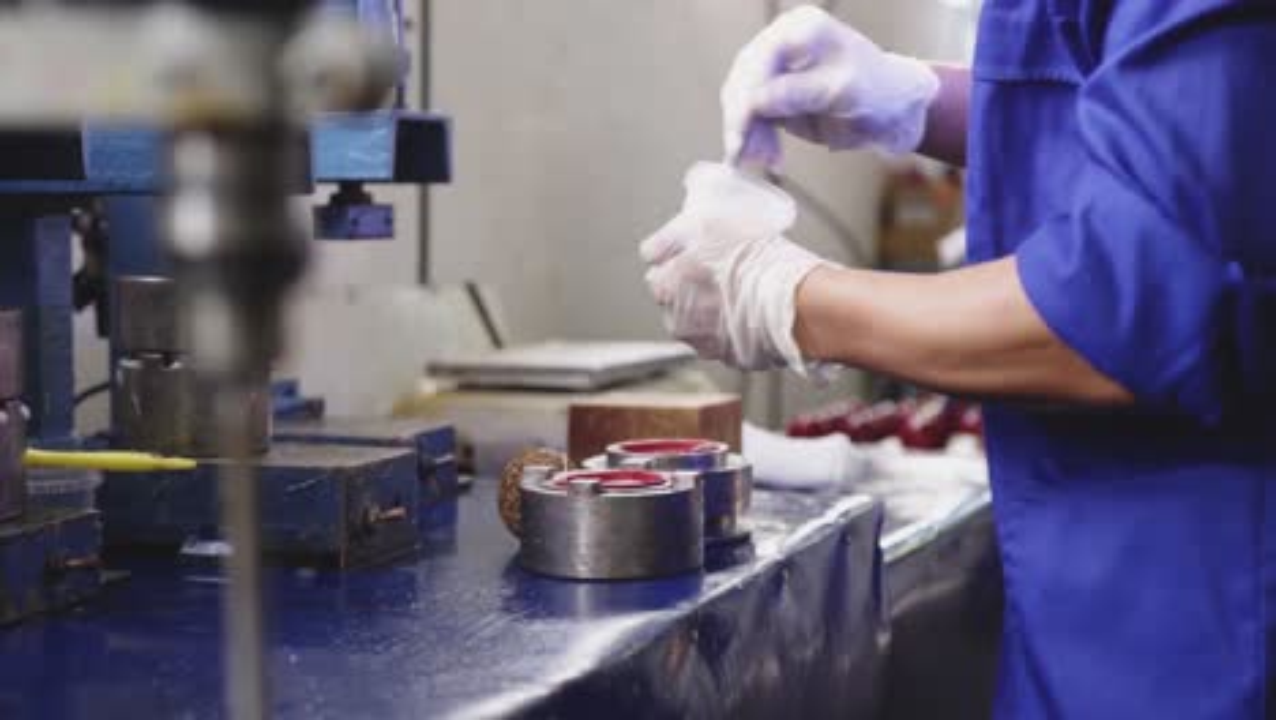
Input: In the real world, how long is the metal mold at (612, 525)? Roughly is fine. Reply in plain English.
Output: Maybe 0.1 m.
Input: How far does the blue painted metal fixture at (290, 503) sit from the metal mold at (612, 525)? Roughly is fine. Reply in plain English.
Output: Roughly 0.2 m in a straight line.
